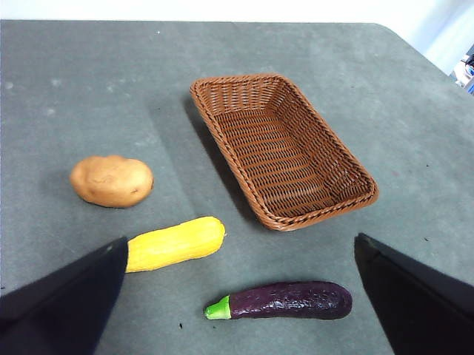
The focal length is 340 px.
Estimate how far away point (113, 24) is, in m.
0.69
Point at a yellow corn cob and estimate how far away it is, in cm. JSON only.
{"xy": [193, 239], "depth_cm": 37.8}
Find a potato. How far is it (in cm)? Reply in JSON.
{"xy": [112, 180], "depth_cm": 38.7}
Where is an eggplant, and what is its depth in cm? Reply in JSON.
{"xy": [321, 299], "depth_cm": 37.5}
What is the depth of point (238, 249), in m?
0.43
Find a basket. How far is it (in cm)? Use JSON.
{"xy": [300, 179], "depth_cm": 52.8}
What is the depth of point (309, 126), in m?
0.56
